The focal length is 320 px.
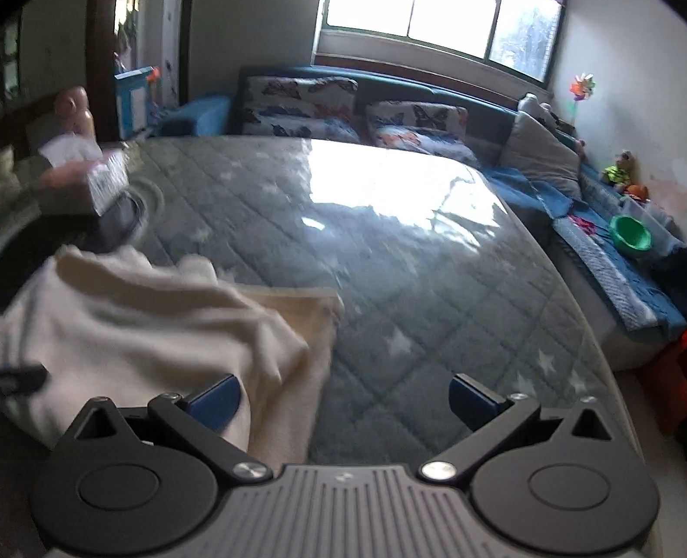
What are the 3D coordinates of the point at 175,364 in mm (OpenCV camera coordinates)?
(-92, 46, 155)

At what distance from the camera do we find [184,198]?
34.3cm

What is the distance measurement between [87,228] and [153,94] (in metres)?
3.657

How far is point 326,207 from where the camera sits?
35.5cm

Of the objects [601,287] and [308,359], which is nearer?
[308,359]

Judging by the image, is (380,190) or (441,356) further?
(380,190)

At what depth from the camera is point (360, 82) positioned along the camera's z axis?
1590 mm

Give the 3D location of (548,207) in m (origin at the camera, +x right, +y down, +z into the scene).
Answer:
(1.071, -0.389, 1.420)

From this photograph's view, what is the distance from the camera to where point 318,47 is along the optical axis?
6.476 ft

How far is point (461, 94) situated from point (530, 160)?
0.614 meters

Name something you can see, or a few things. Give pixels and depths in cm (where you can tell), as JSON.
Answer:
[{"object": "blue sofa", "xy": [605, 257], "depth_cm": 108.5}, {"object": "cream garment", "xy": [140, 337], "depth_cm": 17.0}, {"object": "green bowl", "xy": [631, 232]}]

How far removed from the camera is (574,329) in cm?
25.5

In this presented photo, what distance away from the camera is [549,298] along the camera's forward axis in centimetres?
28.5

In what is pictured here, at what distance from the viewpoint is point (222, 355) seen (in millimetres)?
163

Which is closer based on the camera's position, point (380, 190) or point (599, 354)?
point (599, 354)

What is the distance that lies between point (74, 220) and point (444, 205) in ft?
1.579

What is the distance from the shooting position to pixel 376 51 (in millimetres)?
2009

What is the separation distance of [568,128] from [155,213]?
2.780m
